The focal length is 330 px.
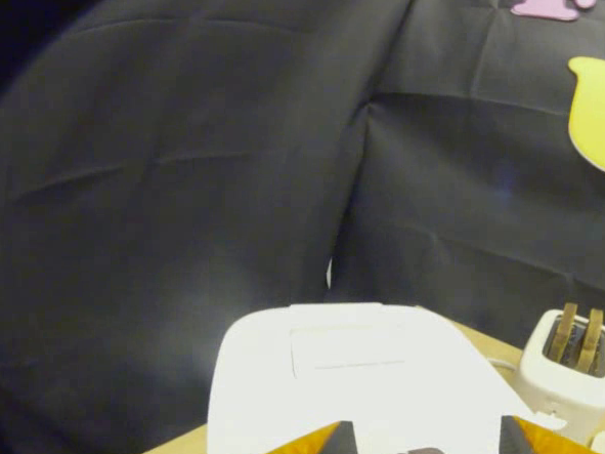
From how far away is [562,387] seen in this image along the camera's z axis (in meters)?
0.222

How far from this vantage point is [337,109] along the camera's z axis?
0.904m

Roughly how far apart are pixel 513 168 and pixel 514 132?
0.104 metres

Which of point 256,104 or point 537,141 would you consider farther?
point 256,104

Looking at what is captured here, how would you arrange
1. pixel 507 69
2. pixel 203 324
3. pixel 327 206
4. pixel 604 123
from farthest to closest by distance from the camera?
pixel 327 206 > pixel 203 324 > pixel 507 69 > pixel 604 123

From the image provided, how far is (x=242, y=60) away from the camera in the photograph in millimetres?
707

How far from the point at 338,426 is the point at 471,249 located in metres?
0.690

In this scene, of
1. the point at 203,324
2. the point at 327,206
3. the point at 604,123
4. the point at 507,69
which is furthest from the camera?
the point at 327,206

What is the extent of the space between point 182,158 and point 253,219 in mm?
268

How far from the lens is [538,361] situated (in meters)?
0.268

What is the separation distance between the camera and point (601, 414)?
178mm

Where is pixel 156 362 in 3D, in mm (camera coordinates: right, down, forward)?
(-433, 369, 765)

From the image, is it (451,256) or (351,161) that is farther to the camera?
(351,161)

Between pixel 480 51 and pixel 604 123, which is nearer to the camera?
pixel 604 123

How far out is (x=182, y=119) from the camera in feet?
2.229

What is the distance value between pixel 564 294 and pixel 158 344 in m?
1.014

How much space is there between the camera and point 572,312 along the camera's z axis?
1.041ft

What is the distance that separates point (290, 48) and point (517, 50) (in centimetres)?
58.5

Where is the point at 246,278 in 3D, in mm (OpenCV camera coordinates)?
(-159, 150, 886)

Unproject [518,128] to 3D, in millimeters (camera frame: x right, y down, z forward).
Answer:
(468, -290, 614)

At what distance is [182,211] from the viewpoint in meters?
0.746

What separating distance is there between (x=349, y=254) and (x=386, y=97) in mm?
562

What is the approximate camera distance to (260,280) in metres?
0.914
